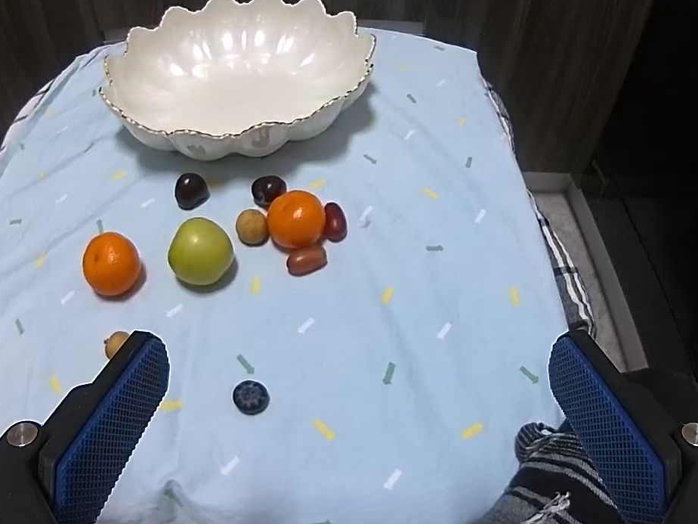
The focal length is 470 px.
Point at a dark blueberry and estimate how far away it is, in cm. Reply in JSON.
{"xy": [189, 187], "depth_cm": 37.8}
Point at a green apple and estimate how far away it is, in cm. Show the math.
Position in the image: (202, 249)
Edges: (186, 283), (216, 223)
Size in pixels = sqrt((216 - 186)^2 + (283 - 223)^2) = 67 px
Actual size ≈ 4.8 cm
Depth = focal length * actual size / size in pixels = 470 * 4.8 / 67 = 33.7 cm
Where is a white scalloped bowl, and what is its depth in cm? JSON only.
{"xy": [257, 75], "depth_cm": 52.4}
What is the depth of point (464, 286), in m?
0.338
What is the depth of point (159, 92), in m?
0.484
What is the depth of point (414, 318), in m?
0.319
